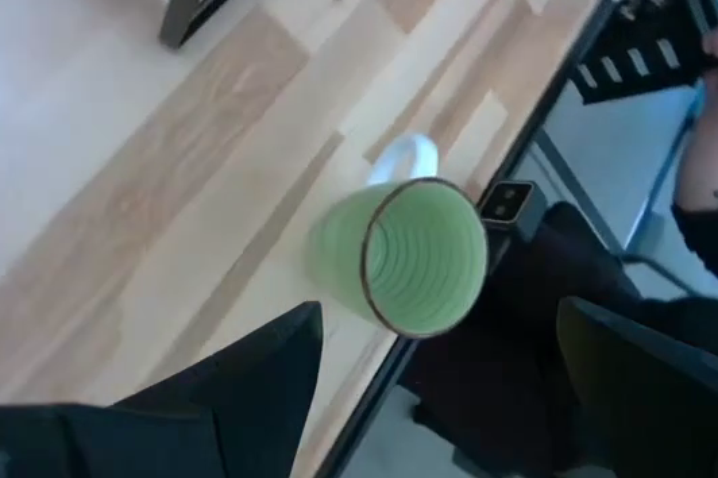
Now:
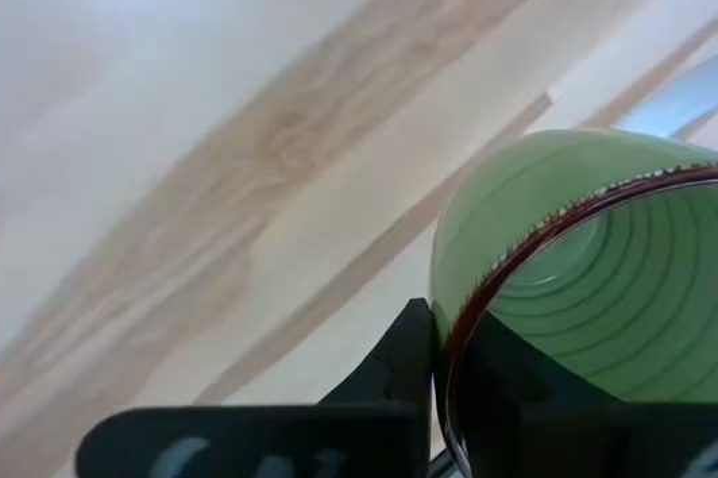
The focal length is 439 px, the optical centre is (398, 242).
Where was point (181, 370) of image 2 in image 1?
hidden
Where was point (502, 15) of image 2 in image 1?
[287, 82]
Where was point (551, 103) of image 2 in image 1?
[343, 136]
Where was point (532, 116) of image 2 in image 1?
[329, 152]
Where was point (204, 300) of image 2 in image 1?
[84, 354]
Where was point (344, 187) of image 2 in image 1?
[192, 231]
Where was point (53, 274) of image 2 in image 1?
out of view
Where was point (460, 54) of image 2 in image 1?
[262, 114]
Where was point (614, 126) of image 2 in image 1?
[396, 145]
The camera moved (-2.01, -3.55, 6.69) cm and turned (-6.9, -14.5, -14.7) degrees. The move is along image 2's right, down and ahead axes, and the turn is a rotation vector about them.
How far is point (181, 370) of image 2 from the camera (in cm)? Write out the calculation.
Match in image 1: hidden, so can't triangulate
Depth by eye ~ 22.0 cm
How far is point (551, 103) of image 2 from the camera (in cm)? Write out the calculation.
Match in image 1: (343, 136)
Lens distortion: small
Corrected for the turn = (343, 136) rotated by (6.9, 14.5, 14.7) degrees = (491, 81)
Shift in x = 491 - 551 = -60 px
Pixels from centre = 491 - 398 = 93 px
Depth = (focal length * move right - pixels from centre * move ahead) / shift = (439 * (-2.01) - 93 * 6.69) / (-60) = (-882.39 - 622.17) / (-60) = -1504.56 / (-60) = 25.1 cm
